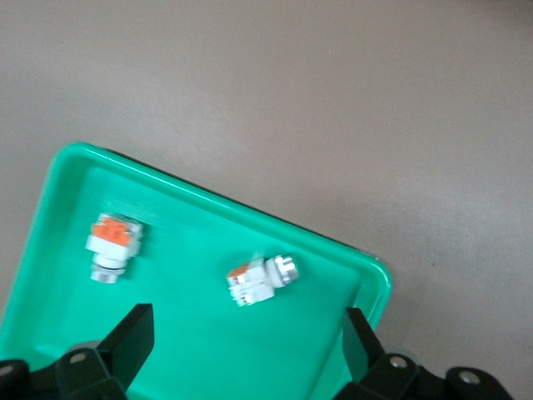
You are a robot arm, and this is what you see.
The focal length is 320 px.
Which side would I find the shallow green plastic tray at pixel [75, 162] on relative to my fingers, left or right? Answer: left
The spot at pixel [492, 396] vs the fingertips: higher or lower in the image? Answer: lower
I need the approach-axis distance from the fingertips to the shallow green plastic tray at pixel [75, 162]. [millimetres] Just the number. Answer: 149
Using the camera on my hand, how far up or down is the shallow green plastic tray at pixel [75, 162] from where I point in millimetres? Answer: up: 88
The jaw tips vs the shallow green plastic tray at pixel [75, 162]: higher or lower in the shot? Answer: lower
